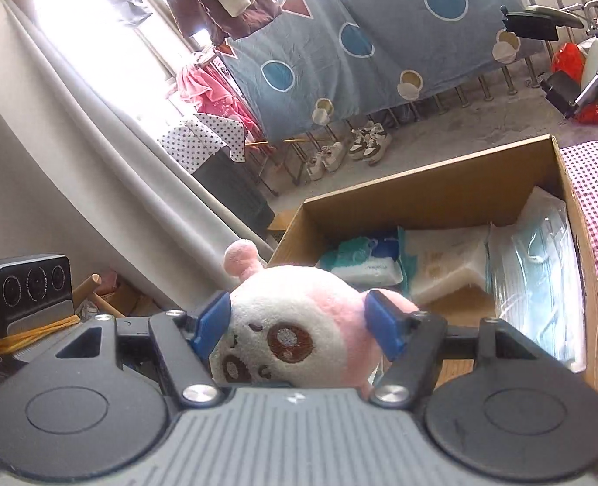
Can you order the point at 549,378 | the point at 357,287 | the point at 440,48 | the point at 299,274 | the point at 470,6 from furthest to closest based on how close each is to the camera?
the point at 440,48, the point at 470,6, the point at 357,287, the point at 299,274, the point at 549,378

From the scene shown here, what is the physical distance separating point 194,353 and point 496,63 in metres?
1.814

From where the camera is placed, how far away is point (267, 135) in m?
2.220

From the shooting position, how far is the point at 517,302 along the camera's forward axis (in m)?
0.284

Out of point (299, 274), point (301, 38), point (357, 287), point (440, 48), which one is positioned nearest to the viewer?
point (299, 274)

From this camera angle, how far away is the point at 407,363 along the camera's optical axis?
74 mm

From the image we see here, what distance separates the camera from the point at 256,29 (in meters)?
1.218

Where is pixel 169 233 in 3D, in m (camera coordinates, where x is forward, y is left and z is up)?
(1.275, 0.535, 0.036)

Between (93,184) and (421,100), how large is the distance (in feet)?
5.658

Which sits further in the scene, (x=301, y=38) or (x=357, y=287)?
(x=301, y=38)

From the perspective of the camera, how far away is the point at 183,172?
1.347m

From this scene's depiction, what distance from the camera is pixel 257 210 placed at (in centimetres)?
178.0

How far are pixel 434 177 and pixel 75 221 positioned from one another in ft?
4.599

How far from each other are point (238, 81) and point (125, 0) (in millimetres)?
1087

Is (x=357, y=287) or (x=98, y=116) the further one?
(x=98, y=116)

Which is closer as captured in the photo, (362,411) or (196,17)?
(362,411)

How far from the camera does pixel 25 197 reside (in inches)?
48.37

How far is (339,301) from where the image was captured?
13.4cm

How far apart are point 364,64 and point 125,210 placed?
4.627 feet

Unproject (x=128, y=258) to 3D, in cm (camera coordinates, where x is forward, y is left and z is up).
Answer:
(123.8, 71.7, -7.2)

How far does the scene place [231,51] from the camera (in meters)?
1.814

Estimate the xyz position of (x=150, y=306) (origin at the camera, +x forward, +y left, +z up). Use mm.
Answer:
(1460, 724, -317)

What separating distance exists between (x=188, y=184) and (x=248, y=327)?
4.413 feet
